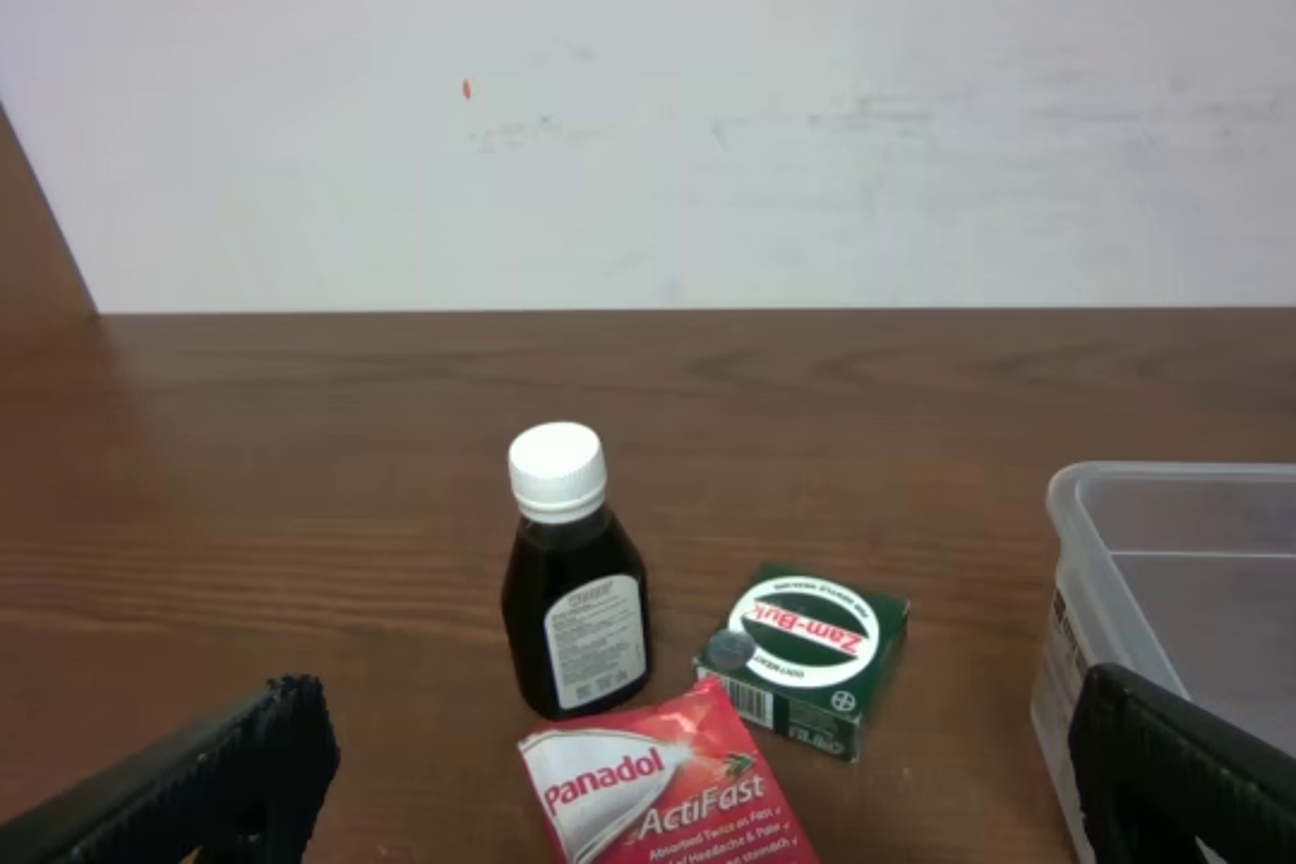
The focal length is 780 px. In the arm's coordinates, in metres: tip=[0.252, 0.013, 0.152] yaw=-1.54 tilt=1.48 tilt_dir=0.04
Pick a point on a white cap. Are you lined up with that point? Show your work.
White cap: pixel (558, 452)
Spot straight below the gripper: below the image
Error right in the image: about -0.041 m
Error up in the image: about 0.144 m
Image right, in the arm's axes = (cos(yaw), sin(yaw)) = (cos(-1.54), sin(-1.54)) = (0.031, -1.000)
Image up, in the arm's axes = (-sin(yaw), cos(yaw)) = (1.000, 0.031)
Move = error right * image right + error up * image up = -0.041 * (0.031, -1.000) + 0.144 * (1.000, 0.031) = (0.143, 0.045) m
New position = tip + move = (0.252, 0.013) + (0.143, 0.045) = (0.395, 0.058) m
Length of the move = sqrt(0.143^2 + 0.045^2) = 0.150 m
Lined up (within 0.02 m)? 0.150 >= 0.02, so no
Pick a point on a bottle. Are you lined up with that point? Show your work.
Bottle: pixel (572, 591)
Spot straight below the gripper: below the image
Error right in the image: about -0.038 m
Error up in the image: about 0.129 m
Image right, in the arm's axes = (cos(yaw), sin(yaw)) = (cos(-1.54), sin(-1.54)) = (0.031, -1.000)
Image up, in the arm's axes = (-sin(yaw), cos(yaw)) = (1.000, 0.031)
Move = error right * image right + error up * image up = -0.038 * (0.031, -1.000) + 0.129 * (1.000, 0.031) = (0.128, 0.042) m
New position = tip + move = (0.252, 0.013) + (0.128, 0.042) = (0.380, 0.055) m
Length of the move = sqrt(0.128^2 + 0.042^2) = 0.135 m
Lined up (within 0.02 m)? 0.135 >= 0.02, so no
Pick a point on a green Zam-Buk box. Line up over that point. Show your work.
Green Zam-Buk box: pixel (802, 651)
Spot straight below the gripper: below the image
Error right in the image: about 0.041 m
Error up in the image: about 0.137 m
Image right, in the arm's axes = (cos(yaw), sin(yaw)) = (cos(-1.54), sin(-1.54)) = (0.031, -1.000)
Image up, in the arm's axes = (-sin(yaw), cos(yaw)) = (1.000, 0.031)
Move = error right * image right + error up * image up = 0.041 * (0.031, -1.000) + 0.137 * (1.000, 0.031) = (0.138, -0.037) m
New position = tip + move = (0.252, 0.013) + (0.138, -0.037) = (0.390, -0.024) m
Length of the move = sqrt(0.138^2 + (-0.037)^2) = 0.143 m
Lined up before the move (within 0.02 m)? 0.143 >= 0.02, so no
